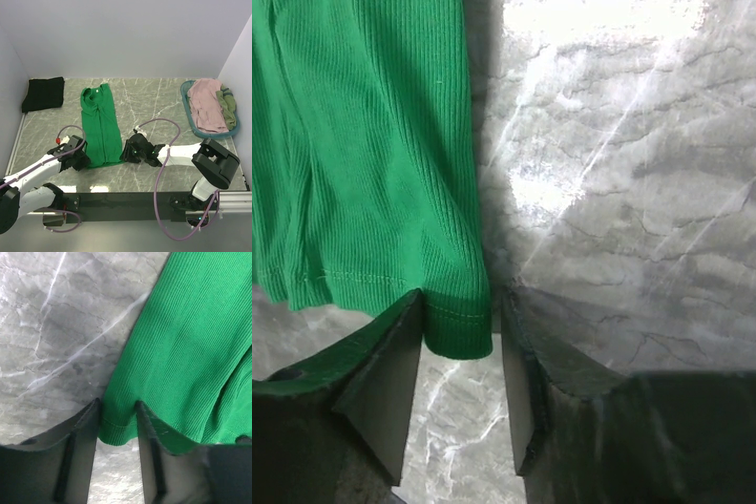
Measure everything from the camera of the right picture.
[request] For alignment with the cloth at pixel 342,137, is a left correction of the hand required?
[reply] yes
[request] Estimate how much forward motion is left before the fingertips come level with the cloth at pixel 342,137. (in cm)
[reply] 5.4 cm in the pointing direction.
